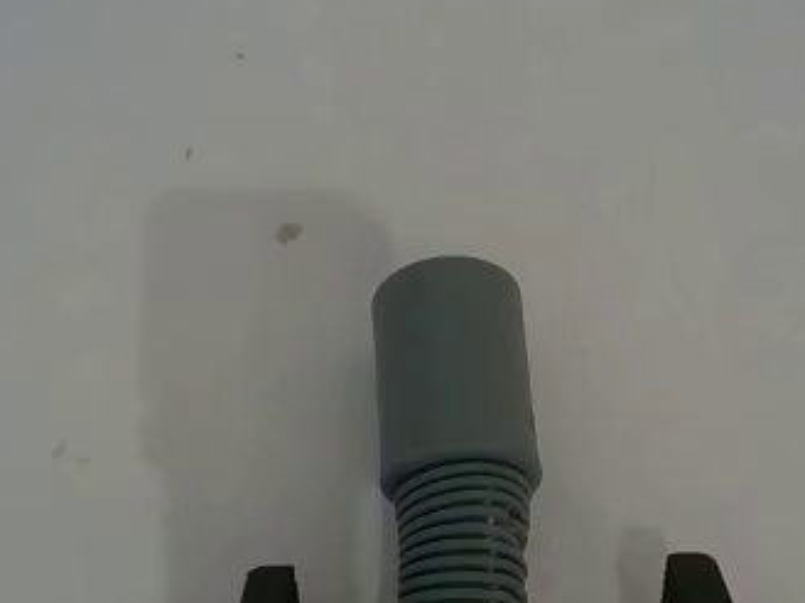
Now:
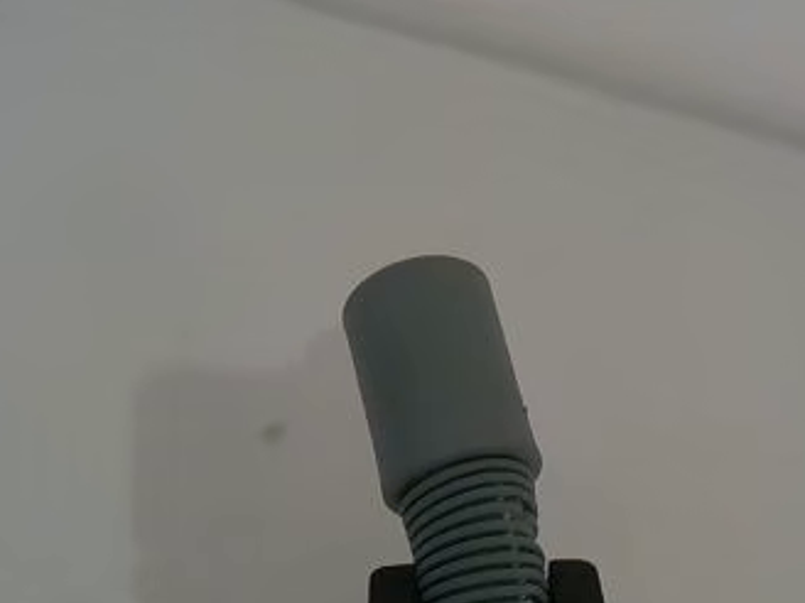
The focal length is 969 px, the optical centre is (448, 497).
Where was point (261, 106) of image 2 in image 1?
out of view
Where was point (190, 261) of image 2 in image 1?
out of view
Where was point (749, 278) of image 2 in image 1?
out of view
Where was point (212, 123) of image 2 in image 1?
out of view
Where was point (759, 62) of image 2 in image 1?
out of view
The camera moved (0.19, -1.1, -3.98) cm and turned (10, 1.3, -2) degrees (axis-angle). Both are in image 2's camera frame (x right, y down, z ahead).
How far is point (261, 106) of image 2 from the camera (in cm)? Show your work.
Match in image 1: out of view, so can't triangulate
Depth: about 28.6 cm
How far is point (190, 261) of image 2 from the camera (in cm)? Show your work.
Match in image 1: out of view, so can't triangulate
Depth: about 25.1 cm
